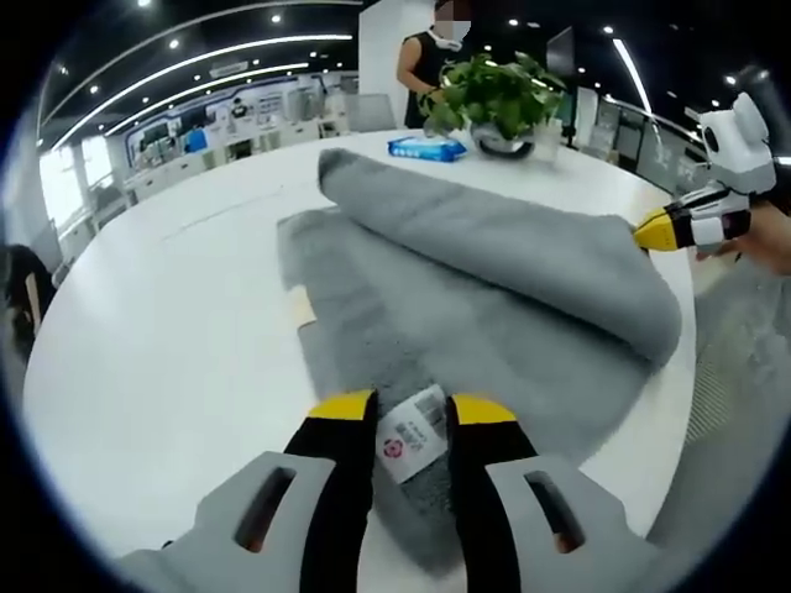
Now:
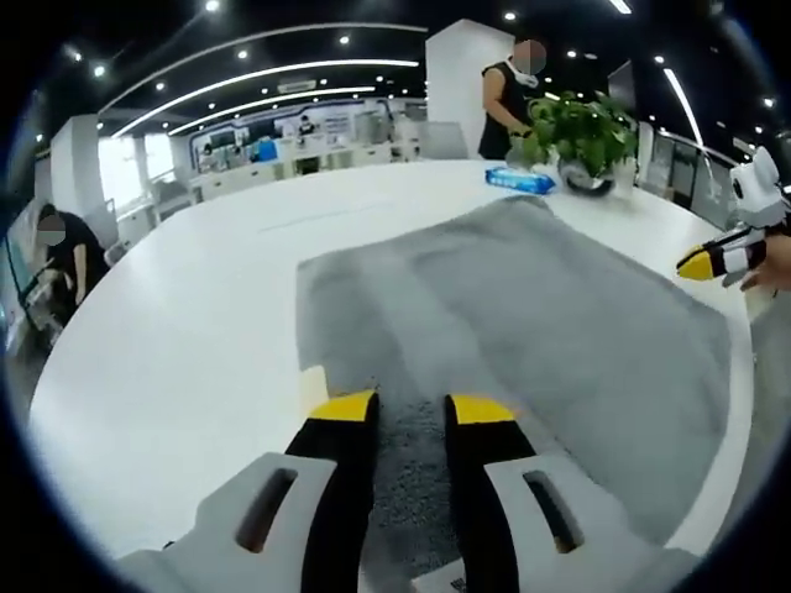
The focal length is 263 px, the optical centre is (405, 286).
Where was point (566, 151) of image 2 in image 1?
[477, 114]
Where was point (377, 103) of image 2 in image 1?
[311, 78]
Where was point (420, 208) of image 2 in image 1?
[302, 193]
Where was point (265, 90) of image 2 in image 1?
[197, 77]
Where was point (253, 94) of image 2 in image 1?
[186, 82]
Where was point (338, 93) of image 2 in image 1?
[271, 72]
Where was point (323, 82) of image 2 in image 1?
[255, 62]
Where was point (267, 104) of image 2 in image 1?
[200, 90]
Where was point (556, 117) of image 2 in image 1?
[469, 81]
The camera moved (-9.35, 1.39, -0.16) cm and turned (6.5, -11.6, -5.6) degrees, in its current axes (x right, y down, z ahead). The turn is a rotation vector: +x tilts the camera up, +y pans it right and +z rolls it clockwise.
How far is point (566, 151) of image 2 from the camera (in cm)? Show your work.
Match in image 1: (477, 114)
Lens distortion: too large to triangulate
Depth by eye ~ 49.6 cm
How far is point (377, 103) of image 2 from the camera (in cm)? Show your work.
Match in image 1: (311, 78)
Lens distortion: too large to triangulate
Depth by eye ~ 493.7 cm
